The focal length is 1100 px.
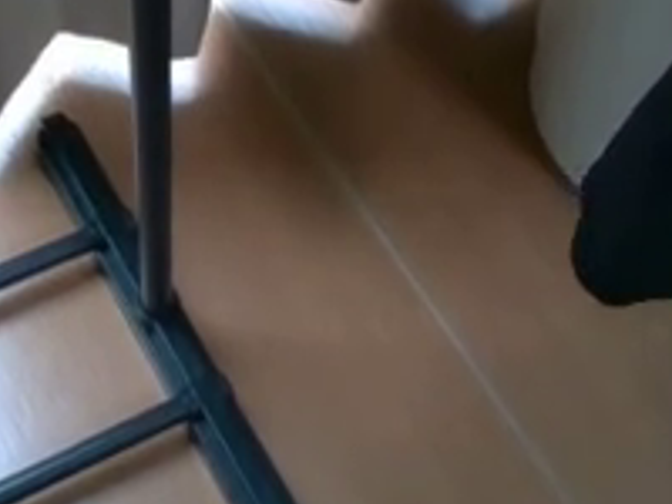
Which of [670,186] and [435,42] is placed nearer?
[670,186]

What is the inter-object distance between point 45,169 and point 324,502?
35.2 cm

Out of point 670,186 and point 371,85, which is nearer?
point 670,186

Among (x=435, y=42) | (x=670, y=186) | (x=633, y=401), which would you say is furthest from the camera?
(x=435, y=42)

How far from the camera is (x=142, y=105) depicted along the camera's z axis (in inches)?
23.73

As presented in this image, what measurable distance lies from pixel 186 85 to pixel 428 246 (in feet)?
0.837

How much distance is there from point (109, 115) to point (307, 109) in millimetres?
171

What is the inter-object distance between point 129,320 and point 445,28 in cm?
42.0

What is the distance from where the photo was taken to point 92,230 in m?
0.849

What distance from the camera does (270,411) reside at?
81.4 centimetres

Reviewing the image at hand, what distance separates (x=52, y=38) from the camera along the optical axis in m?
0.894

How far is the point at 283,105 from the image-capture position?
967 millimetres

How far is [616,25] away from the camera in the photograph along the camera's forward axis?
78.6 centimetres

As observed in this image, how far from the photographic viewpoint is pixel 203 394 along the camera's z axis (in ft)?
2.570

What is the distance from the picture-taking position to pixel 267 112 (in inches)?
37.89

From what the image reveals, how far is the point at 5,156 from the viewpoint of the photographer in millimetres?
888

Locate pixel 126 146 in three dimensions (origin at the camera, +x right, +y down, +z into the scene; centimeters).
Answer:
(-18.0, -9.0, 92.2)

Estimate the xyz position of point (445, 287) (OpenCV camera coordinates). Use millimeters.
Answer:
(84, 28, 892)

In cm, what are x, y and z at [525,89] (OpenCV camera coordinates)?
(16.5, -14.5, 101.2)

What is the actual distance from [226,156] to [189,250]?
98 mm

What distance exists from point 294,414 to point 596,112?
1.057ft

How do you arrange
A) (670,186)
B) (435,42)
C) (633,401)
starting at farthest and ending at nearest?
(435,42)
(633,401)
(670,186)

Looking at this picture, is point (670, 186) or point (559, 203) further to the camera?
point (559, 203)
